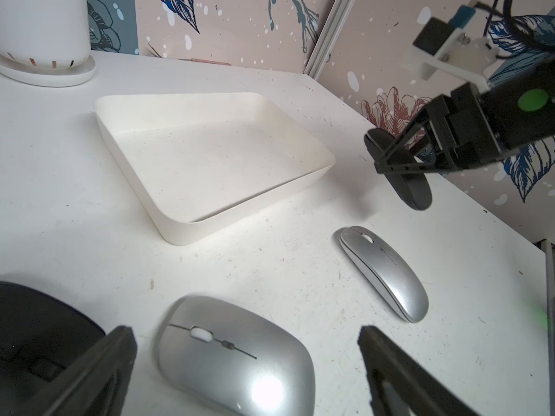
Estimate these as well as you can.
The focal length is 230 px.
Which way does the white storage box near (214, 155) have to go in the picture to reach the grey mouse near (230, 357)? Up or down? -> down
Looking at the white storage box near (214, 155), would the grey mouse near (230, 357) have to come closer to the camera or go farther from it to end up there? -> farther
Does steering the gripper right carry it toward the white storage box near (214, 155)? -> no
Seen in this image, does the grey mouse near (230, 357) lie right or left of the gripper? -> left
